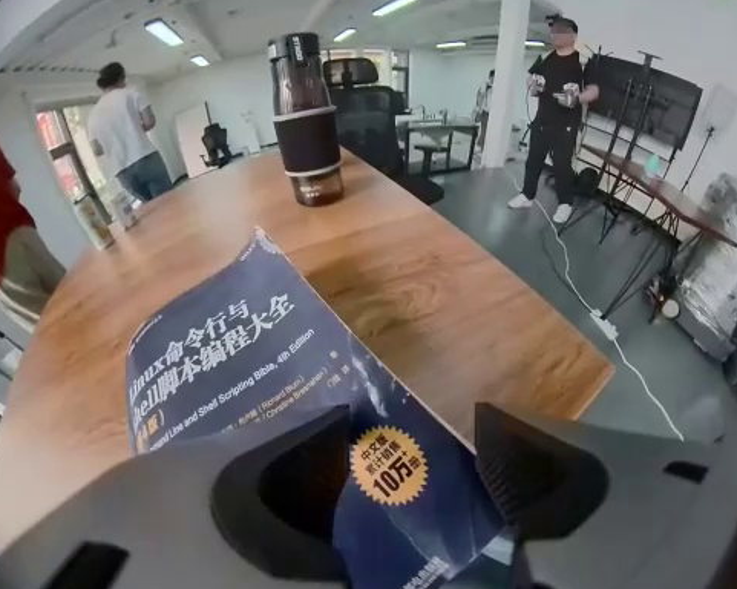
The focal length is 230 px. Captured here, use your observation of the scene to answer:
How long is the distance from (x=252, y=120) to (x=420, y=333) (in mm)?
7145

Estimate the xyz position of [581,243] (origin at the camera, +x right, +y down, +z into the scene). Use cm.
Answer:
(172.9, -43.3, 138.9)

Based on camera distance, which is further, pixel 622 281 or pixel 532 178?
pixel 532 178

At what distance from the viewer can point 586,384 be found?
12.7 cm

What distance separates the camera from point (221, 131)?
3561mm

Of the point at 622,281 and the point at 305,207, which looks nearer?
the point at 305,207

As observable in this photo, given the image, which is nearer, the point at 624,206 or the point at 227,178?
the point at 227,178

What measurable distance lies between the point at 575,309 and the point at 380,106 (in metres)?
1.679

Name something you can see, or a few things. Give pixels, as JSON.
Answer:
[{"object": "closed blue book", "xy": [224, 358]}]

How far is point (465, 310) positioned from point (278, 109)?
1.156 ft

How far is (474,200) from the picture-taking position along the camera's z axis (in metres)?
2.011

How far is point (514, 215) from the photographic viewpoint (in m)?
1.756

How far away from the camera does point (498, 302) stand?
196 millimetres

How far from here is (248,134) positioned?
16.621 feet

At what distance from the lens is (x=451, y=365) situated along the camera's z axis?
0.164 metres

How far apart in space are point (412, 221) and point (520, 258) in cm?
143.9

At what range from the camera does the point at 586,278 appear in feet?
3.732

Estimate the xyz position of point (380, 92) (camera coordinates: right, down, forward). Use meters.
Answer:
(0.022, -1.204, 1.131)
